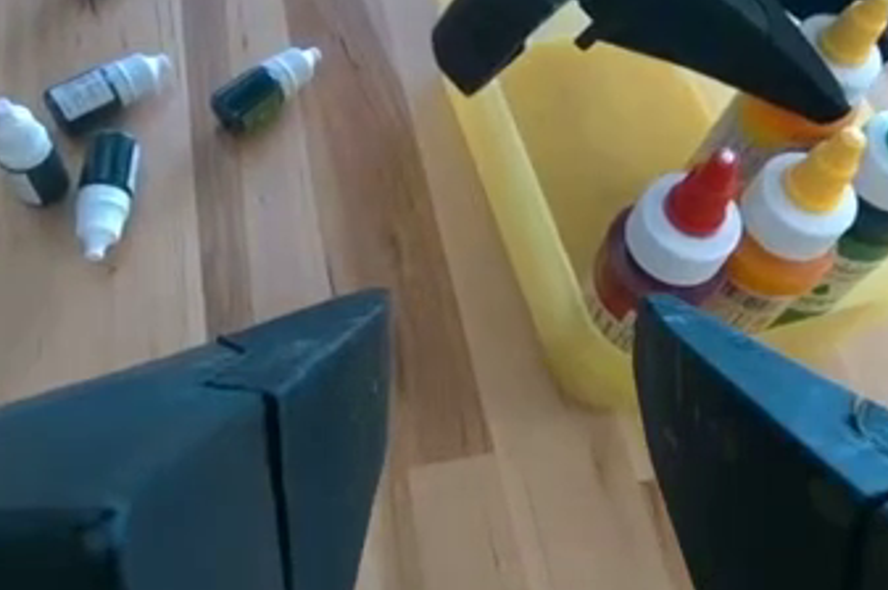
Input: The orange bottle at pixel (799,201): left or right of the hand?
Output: right
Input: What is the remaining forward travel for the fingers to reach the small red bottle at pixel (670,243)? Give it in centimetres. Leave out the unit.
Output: 10.7
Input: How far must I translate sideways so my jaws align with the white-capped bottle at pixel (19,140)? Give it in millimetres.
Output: left: 156
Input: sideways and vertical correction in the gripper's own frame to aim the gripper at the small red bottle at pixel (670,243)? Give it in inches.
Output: right: 1.9; down: 1.5
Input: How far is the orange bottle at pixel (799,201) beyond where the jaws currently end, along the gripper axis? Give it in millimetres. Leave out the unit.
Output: 114
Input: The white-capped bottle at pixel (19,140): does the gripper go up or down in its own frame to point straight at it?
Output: down
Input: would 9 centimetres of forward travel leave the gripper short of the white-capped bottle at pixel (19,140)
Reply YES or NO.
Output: YES
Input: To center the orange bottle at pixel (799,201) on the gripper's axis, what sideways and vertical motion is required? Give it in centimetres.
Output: right: 8.3; down: 2.8
